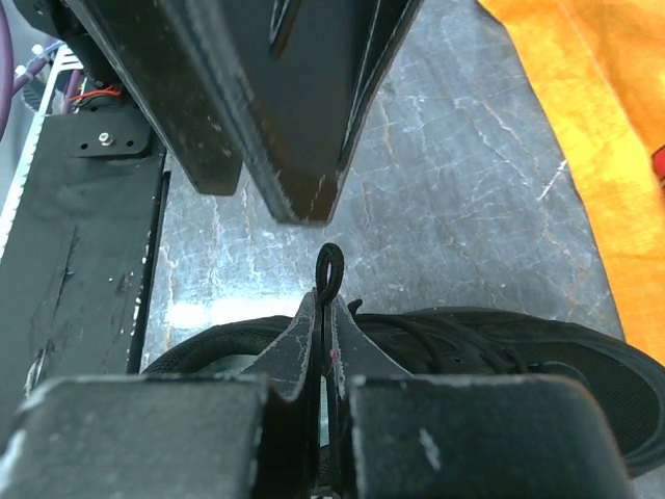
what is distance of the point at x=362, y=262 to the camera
About 29.6 cm.
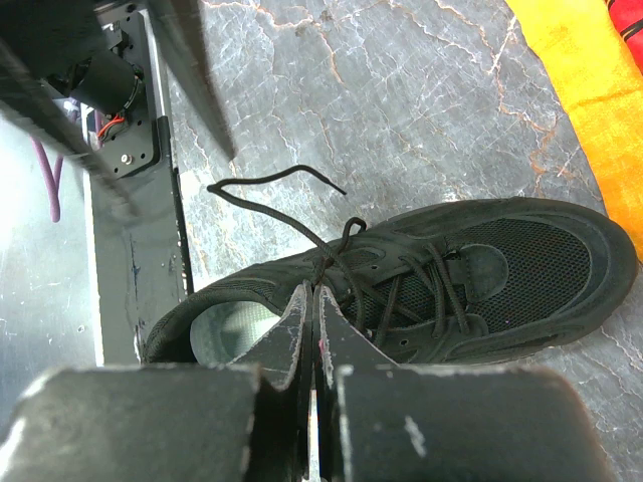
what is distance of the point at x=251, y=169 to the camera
About 35.7 cm.
